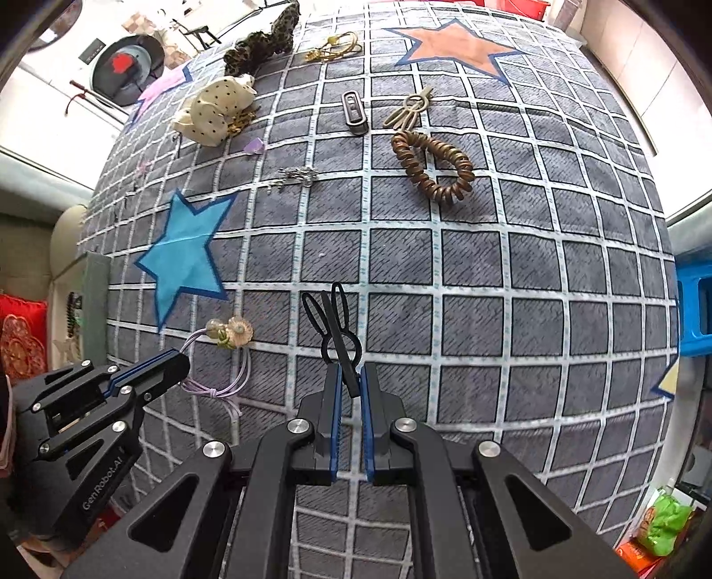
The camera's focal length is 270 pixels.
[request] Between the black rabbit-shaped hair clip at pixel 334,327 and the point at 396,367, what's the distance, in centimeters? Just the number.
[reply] 4.6
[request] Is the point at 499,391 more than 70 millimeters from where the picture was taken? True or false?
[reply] true
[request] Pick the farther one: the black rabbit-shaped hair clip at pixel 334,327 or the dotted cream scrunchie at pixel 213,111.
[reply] dotted cream scrunchie
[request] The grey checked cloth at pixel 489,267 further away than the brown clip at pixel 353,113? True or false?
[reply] false
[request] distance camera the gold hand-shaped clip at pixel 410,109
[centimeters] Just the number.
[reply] 16.5
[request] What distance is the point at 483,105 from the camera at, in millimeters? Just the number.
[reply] 157
